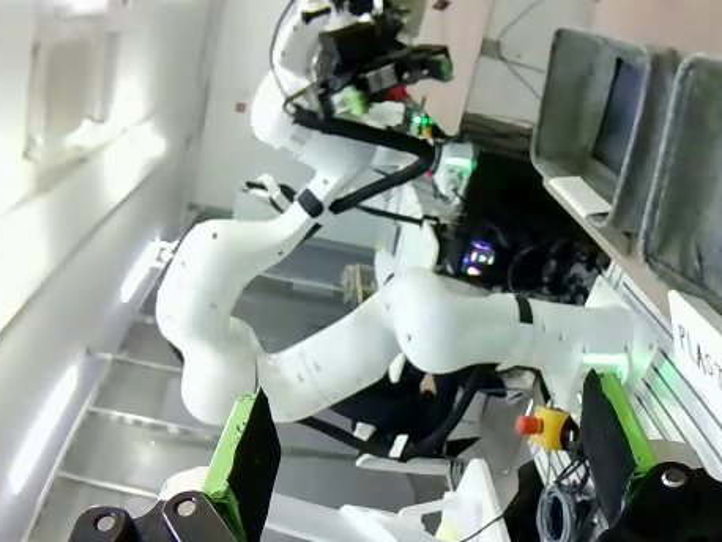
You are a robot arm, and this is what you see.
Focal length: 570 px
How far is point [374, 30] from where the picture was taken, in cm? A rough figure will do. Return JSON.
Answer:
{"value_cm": 59}
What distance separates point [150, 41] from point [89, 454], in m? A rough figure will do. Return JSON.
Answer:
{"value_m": 2.82}
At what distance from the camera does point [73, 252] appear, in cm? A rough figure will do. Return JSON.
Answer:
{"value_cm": 331}
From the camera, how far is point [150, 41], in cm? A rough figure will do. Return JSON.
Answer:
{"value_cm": 366}
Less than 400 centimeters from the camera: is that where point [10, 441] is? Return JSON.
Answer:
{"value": true}
